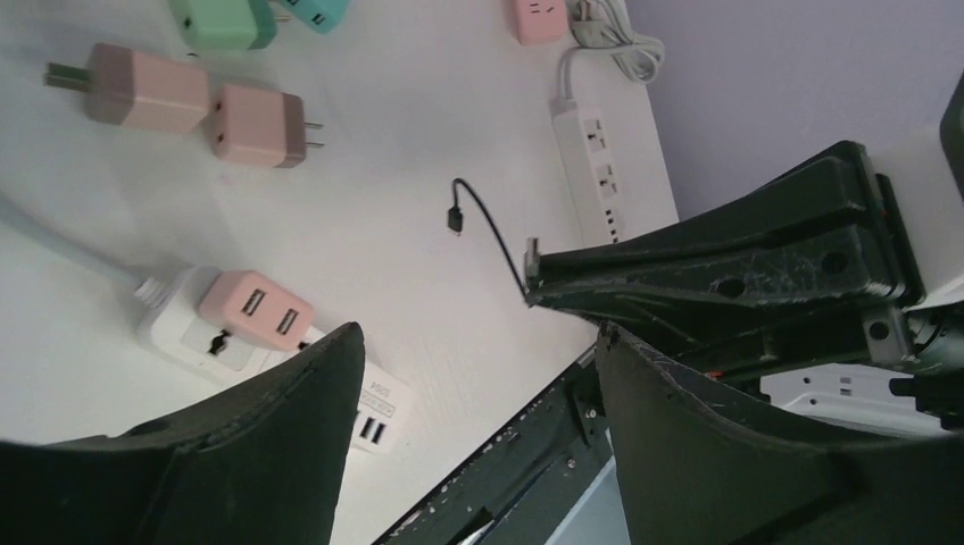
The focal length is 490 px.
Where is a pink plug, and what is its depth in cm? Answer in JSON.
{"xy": [537, 28], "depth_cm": 46.3}
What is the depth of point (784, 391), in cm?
42.2
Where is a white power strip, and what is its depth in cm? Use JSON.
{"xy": [580, 136], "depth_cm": 49.7}
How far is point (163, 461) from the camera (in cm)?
5.6
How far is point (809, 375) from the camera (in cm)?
42.0
